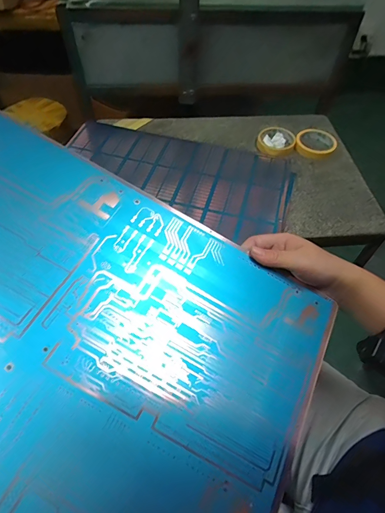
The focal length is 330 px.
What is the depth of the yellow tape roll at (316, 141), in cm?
82.2
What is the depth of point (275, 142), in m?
0.796
